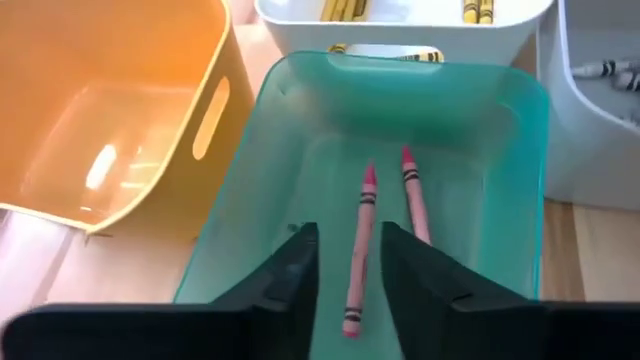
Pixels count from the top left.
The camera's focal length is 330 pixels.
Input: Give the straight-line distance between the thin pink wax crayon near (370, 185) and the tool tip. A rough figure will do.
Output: 0.09 metres
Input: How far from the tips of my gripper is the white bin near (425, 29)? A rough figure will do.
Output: 0.10 metres
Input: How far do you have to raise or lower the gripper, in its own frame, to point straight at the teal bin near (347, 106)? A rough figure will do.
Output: 0.03 metres up
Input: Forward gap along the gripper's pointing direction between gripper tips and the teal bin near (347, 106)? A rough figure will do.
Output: 0.10 metres
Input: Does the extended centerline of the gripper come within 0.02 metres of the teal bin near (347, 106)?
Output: no
